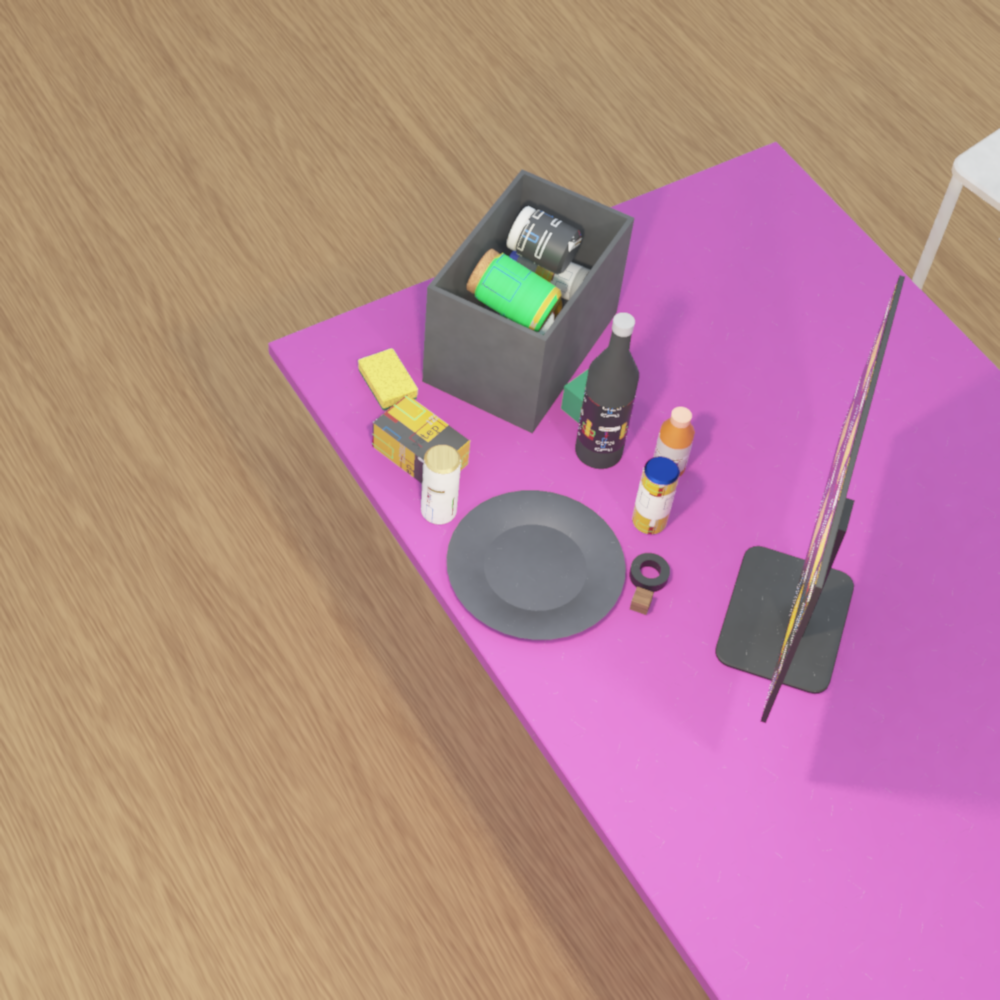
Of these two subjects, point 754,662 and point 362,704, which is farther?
point 362,704

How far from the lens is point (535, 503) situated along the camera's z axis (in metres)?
2.55

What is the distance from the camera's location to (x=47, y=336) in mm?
3774

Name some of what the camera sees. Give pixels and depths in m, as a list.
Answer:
- jar (544, 240): 2.612 m
- can (655, 495): 2.464 m

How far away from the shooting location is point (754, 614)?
2466mm

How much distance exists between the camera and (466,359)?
2.59 metres

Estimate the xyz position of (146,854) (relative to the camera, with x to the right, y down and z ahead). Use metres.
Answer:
(-0.644, 0.646, 3.076)

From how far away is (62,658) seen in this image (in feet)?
10.83

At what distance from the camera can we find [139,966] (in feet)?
9.69

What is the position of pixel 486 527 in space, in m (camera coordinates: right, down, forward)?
(-0.020, 0.041, 2.523)

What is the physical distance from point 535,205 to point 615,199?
4.899 ft

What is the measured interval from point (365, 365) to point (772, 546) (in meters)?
0.69

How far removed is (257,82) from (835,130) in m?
1.49

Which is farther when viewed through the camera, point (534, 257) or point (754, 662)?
point (534, 257)

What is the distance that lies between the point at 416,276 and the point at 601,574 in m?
1.64

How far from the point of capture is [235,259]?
3952mm

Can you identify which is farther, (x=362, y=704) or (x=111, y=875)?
(x=362, y=704)

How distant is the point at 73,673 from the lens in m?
3.28
